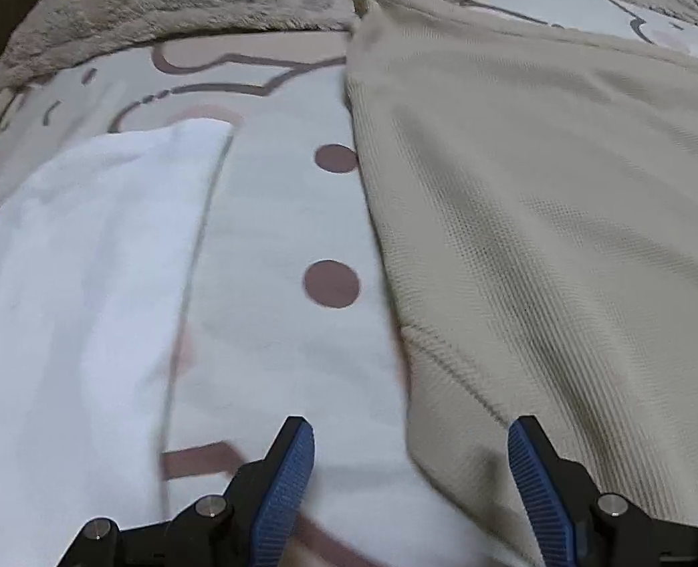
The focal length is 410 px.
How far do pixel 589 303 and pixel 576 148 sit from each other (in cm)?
12.6

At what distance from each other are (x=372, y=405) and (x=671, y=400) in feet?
0.448

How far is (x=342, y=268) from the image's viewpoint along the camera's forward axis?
0.188 m

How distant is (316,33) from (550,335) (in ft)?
1.008

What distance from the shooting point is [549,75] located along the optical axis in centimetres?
26.1

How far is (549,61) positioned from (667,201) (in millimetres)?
158

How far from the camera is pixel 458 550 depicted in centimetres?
12.2

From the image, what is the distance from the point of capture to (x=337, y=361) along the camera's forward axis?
16.5 cm

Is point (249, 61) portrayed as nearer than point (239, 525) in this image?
No

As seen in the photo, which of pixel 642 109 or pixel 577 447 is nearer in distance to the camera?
pixel 577 447

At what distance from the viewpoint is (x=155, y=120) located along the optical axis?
26.3cm

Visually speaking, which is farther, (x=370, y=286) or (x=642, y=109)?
(x=642, y=109)

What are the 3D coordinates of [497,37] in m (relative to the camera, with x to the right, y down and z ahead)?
(0.119, -0.218, 0.294)

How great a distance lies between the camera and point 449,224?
0.190 meters

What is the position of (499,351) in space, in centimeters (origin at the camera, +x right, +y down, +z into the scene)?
(5.8, 2.6, 15.1)

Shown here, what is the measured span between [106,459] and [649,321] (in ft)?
0.818

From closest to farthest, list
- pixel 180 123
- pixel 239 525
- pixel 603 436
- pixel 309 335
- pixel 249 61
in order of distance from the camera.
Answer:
pixel 239 525 → pixel 603 436 → pixel 309 335 → pixel 180 123 → pixel 249 61

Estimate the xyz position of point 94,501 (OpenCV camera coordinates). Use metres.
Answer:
(-0.106, 0.082, 0.123)

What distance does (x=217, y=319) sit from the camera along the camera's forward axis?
177 mm

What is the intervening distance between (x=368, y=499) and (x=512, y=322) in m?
0.090

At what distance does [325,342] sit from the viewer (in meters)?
0.170

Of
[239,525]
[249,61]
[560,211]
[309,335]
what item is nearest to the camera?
[239,525]

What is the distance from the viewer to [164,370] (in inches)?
6.06
